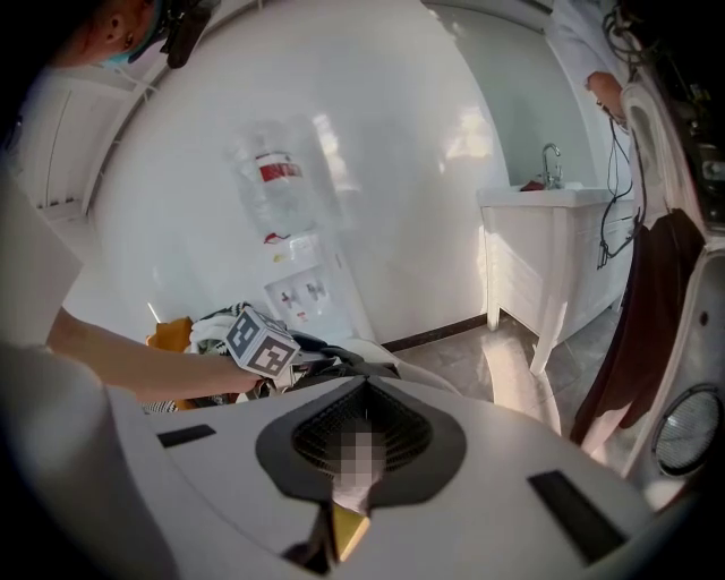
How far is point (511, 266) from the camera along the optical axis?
0.66m

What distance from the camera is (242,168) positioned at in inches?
17.12

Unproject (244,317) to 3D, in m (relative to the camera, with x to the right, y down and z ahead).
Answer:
(-0.168, 0.037, 0.203)

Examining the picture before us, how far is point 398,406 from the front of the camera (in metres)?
0.08

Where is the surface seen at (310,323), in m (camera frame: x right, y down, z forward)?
(-0.216, 0.126, 0.635)

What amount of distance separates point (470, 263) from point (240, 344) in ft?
3.23

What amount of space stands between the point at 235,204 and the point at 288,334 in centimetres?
88.2

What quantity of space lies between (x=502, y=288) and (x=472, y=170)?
61.2 centimetres

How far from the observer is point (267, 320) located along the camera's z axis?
0.23 m

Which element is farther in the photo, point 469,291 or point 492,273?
point 469,291

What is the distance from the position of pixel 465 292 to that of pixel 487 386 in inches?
19.88

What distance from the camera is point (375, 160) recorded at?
25.51 inches

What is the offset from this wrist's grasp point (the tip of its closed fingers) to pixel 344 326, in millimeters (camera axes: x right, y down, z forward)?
(-77, 83, 528)

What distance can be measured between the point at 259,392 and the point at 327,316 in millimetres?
407

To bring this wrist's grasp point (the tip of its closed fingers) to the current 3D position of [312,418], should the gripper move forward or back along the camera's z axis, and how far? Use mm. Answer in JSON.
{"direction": "back", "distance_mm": 41}

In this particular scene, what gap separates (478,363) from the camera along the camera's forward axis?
2.522 ft

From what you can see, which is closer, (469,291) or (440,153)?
(440,153)

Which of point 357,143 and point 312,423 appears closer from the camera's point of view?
point 312,423

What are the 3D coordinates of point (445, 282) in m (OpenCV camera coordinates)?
(0.421, -0.043, 0.871)

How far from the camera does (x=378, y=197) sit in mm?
715

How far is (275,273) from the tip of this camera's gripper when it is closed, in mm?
532

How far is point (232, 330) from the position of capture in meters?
0.20

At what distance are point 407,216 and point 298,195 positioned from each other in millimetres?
478

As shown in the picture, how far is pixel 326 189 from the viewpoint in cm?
69.6

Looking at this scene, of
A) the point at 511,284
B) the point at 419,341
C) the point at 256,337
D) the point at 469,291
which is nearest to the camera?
the point at 256,337

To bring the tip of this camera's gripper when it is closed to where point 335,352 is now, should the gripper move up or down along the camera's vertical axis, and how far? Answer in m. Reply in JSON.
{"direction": "down", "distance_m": 0.071}

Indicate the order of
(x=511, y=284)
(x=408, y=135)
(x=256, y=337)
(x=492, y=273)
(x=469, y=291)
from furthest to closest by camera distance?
(x=469, y=291) > (x=492, y=273) > (x=511, y=284) > (x=408, y=135) > (x=256, y=337)
